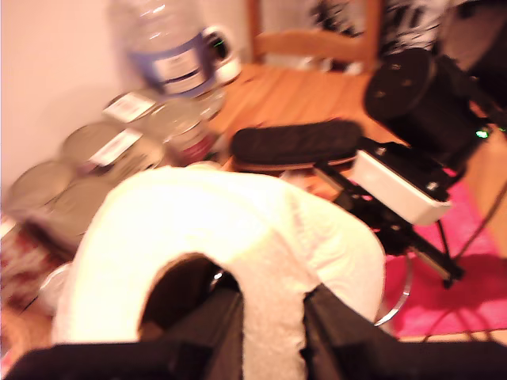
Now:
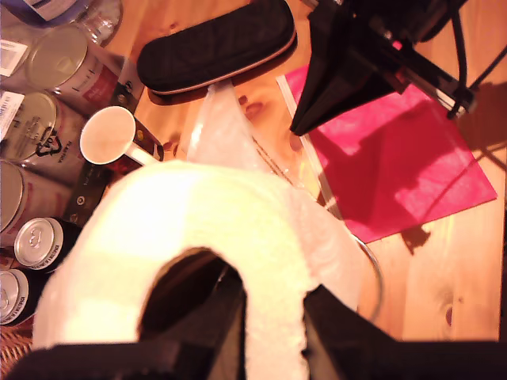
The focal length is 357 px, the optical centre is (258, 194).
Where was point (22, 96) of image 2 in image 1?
[136, 138]
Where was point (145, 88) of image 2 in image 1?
[229, 160]
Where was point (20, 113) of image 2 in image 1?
[130, 149]
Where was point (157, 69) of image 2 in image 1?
[245, 148]
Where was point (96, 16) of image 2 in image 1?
[206, 101]
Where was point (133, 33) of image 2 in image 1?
[228, 121]
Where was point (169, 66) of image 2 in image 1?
[255, 148]
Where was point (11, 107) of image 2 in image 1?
[125, 142]
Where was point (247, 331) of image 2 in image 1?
moved
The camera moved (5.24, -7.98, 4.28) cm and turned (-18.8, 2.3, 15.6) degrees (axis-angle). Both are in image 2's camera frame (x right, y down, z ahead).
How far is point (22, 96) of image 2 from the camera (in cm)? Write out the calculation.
Match in image 1: (136, 138)
Lens distortion: small
Corrected for the turn = (136, 138) rotated by (18.8, -2.3, -15.6) degrees = (78, 49)
Disparity in x = 78 - 22 = 56 px
Pixels from centre = 78 - 258 = -180 px
Depth = (focal length × move right - pixels from centre × move ahead) / disparity = (357 × 5.24 - (-180) × 4.28) / 56 = (1870.68 - (-770.4)) / 56 = 2641.08 / 56 = 47.2 cm
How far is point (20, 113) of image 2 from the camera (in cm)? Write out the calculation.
Match in image 1: (130, 149)
Lens distortion: small
Corrected for the turn = (130, 149) rotated by (18.8, -2.3, -15.6) degrees = (77, 64)
Disparity in x = 77 - 20 = 57 px
Pixels from centre = 77 - 258 = -181 px
Depth = (focal length × move right - pixels from centre × move ahead) / disparity = (357 × 5.24 - (-181) × 4.28) / 57 = (1870.68 - (-774.68)) / 57 = 2645.36 / 57 = 46.4 cm
